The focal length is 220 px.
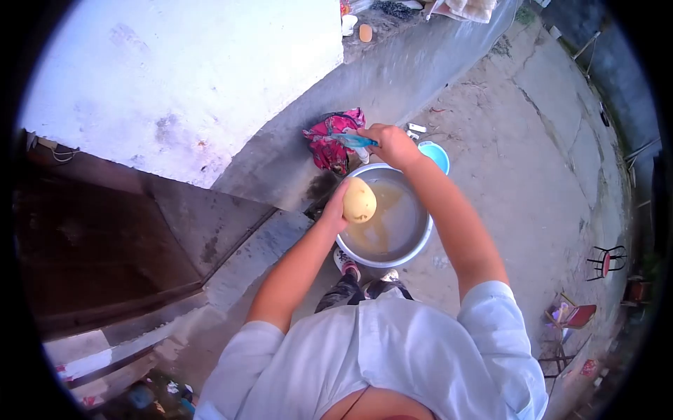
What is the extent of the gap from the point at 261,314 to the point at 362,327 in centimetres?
17.7

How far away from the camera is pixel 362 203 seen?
18.98 inches

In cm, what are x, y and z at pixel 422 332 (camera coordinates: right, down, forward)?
(10.0, 15.7, 21.6)

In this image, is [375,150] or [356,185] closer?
[375,150]

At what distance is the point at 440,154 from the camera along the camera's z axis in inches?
48.63

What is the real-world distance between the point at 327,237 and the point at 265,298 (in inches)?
7.06

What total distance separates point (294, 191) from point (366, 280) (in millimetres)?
787

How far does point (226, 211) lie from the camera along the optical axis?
4.450 ft

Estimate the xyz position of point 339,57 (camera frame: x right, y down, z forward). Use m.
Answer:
(-0.003, -0.300, 0.362)

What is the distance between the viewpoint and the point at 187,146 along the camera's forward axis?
0.27 m

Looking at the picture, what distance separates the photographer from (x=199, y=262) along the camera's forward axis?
1.32 metres

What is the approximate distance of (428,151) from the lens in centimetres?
123.8

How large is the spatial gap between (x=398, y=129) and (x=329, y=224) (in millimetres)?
237

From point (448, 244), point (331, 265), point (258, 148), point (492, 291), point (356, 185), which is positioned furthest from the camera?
point (331, 265)

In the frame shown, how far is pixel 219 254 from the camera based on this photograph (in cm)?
133.1

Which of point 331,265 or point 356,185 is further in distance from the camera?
point 331,265

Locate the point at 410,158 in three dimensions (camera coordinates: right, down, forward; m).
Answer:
(0.120, -0.081, 0.350)

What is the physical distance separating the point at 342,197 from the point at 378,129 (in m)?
0.18

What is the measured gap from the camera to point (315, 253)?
0.41 m

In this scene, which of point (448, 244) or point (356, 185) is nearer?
point (448, 244)

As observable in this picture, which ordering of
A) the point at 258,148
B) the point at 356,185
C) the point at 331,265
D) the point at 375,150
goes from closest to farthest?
the point at 375,150 < the point at 258,148 < the point at 356,185 < the point at 331,265

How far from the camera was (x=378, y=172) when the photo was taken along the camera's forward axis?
0.86 meters

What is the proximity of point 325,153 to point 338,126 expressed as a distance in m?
0.11
